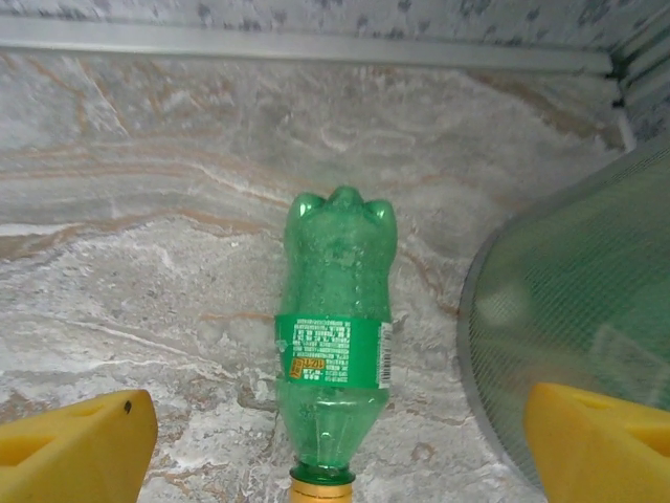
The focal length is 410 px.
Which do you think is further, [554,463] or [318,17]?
[318,17]

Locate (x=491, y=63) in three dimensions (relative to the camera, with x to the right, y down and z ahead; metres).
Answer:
(0.130, -0.158, 0.340)

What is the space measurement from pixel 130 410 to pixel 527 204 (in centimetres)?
29.7

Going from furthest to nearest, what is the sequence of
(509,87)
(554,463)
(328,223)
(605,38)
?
(605,38)
(509,87)
(328,223)
(554,463)

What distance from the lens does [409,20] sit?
1.041 ft

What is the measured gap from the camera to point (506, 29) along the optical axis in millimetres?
345

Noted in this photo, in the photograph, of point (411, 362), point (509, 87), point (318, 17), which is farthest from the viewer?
point (509, 87)

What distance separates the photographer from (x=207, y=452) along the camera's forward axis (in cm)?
21.7

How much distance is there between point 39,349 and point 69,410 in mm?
164

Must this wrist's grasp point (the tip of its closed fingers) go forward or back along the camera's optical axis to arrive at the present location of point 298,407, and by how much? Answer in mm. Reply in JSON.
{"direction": "forward", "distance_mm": 94}

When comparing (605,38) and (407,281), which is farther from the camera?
(605,38)

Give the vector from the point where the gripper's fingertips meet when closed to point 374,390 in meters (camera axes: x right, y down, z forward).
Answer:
(0.016, 0.029, 0.096)

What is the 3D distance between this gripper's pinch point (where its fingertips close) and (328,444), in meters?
0.111

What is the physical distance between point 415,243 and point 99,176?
0.198 m

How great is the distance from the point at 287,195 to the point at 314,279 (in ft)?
0.265

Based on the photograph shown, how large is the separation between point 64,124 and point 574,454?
11.13 inches

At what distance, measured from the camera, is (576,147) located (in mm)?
332

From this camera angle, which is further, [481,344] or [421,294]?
[421,294]

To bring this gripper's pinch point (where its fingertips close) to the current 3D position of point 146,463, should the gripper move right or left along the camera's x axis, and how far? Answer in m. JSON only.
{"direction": "left", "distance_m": 0.044}

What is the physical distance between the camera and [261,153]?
26.3 cm

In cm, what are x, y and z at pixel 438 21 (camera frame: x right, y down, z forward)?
(8.1, -18.4, 32.3)

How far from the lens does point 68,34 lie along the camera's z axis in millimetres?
255

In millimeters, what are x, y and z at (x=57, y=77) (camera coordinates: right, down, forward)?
(-167, -104, 242)

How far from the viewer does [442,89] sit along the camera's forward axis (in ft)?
1.020

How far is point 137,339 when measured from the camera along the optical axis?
0.221 metres

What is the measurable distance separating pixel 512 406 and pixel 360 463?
91mm

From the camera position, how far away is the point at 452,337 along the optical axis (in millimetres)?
267
